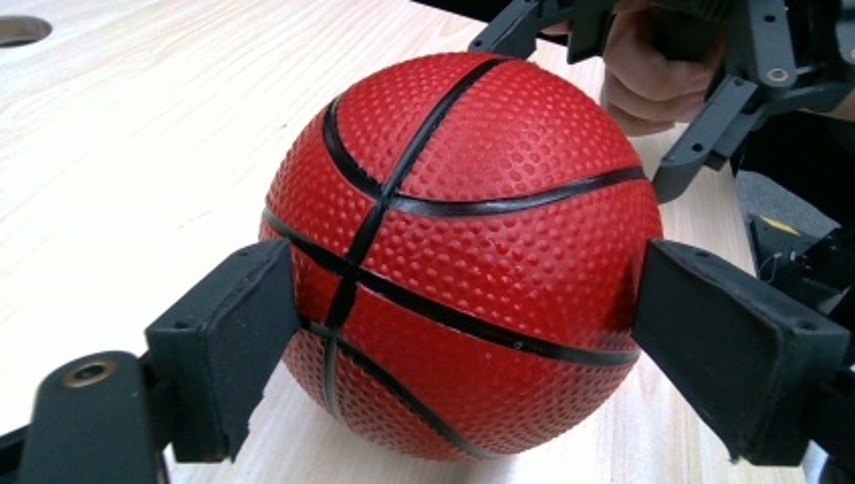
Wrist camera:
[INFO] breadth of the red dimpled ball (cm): 8
